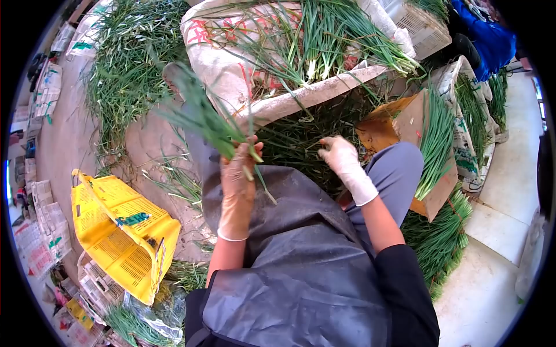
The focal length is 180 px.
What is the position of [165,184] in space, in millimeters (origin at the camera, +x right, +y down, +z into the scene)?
(-603, 47, 794)

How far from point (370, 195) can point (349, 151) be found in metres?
0.11

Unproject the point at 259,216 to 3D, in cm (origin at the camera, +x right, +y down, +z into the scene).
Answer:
(-5.4, 10.4, 44.7)

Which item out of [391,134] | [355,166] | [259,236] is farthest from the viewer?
[391,134]

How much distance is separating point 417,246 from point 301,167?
0.79 meters

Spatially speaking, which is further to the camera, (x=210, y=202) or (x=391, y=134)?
(x=391, y=134)

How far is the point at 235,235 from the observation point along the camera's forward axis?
1.130ft

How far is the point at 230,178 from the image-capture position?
0.32 metres

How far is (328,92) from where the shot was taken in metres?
0.42

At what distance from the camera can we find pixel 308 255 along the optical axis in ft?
0.99

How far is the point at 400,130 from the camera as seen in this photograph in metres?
0.48

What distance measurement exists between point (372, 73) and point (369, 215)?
39.6 cm

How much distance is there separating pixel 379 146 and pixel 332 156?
1.392ft

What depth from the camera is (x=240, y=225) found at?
342 mm

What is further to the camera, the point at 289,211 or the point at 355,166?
the point at 289,211

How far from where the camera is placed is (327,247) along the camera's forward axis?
0.987ft

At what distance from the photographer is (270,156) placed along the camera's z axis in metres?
0.57

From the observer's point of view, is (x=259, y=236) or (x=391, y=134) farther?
(x=391, y=134)

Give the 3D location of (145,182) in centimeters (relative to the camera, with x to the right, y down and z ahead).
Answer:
(-75.7, 3.5, 78.9)

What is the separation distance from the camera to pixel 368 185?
1.133ft

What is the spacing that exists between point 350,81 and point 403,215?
39.5cm

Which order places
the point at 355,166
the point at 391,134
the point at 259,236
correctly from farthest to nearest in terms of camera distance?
the point at 391,134, the point at 259,236, the point at 355,166

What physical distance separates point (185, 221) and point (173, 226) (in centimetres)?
10.8
